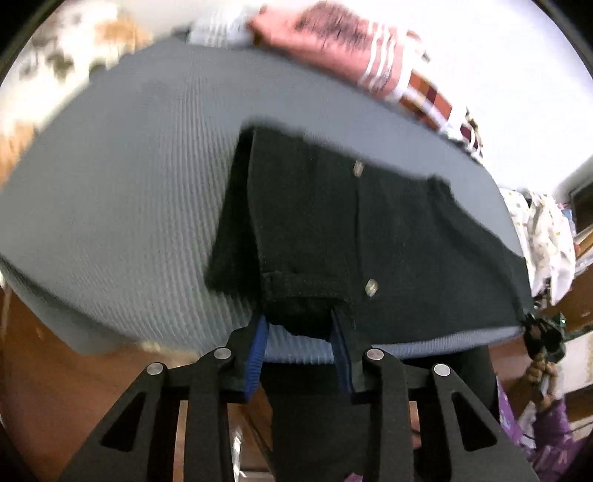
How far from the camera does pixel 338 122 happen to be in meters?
0.289

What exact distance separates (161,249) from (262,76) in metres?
0.314

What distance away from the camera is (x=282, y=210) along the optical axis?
0.482ft

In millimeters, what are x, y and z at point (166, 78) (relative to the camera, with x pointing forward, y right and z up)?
(216, -190, 249)

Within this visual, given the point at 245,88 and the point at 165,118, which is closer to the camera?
the point at 165,118

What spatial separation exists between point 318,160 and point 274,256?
0.116m

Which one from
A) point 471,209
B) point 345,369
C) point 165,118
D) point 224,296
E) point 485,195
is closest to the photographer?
point 345,369

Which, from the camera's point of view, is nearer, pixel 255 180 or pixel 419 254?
pixel 255 180

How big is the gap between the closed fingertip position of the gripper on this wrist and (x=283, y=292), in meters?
0.025

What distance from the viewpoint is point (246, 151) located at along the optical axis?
7.59 inches

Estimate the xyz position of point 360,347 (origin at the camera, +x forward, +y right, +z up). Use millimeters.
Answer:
(80, 24, -38)

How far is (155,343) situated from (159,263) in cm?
5.6

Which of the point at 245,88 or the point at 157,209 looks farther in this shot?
the point at 245,88

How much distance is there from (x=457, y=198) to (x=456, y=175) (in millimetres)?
98

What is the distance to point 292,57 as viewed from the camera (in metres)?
0.350

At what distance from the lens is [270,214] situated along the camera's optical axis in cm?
14.2

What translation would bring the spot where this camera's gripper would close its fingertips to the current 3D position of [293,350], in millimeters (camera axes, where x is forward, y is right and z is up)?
(19, -3, -35)

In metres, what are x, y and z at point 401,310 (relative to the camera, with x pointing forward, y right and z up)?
(0.182, 0.092, -0.053)

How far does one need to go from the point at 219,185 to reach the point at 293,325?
13.2 cm

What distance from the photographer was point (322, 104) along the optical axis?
297 millimetres

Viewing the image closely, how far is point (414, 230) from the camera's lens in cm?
22.2

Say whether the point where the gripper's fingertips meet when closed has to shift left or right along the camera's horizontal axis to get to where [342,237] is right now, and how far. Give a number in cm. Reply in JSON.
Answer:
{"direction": "right", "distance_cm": 3.6}

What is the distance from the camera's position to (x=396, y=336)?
0.173 m

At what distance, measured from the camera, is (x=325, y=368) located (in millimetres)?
168

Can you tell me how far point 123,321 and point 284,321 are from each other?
0.361 ft

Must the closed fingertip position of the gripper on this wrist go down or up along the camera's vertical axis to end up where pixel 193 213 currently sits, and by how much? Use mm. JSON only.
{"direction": "up", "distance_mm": 64}

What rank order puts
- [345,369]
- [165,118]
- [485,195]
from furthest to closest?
[485,195]
[165,118]
[345,369]
